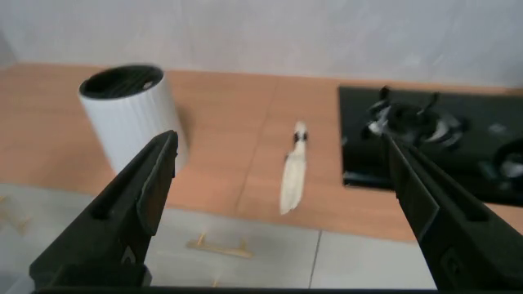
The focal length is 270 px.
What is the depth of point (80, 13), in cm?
93.7
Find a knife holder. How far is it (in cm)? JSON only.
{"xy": [131, 114], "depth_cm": 42.5}
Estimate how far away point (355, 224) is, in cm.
46.5
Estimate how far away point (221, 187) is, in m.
0.533
